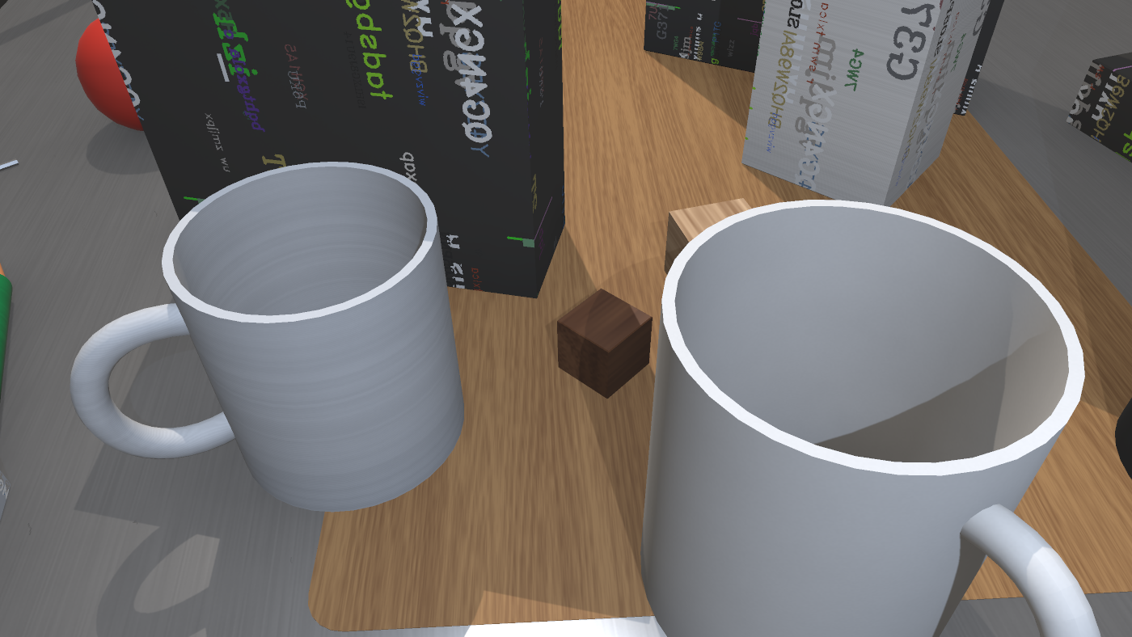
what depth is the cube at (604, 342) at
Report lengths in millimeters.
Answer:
~298mm
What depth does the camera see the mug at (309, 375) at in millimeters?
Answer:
~232mm
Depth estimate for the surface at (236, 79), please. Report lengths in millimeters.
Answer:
~312mm
